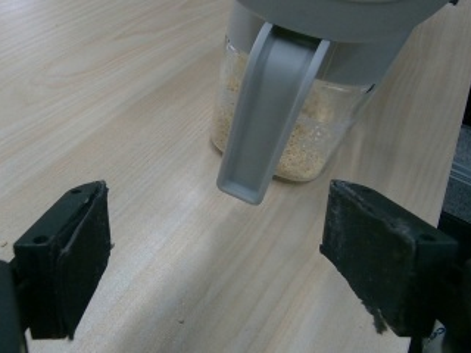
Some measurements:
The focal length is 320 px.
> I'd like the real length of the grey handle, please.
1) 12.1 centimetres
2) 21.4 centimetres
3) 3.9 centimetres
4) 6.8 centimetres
4
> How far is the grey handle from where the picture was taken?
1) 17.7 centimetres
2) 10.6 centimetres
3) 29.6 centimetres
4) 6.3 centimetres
2
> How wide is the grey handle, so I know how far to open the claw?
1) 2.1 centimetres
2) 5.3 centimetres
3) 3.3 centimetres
1
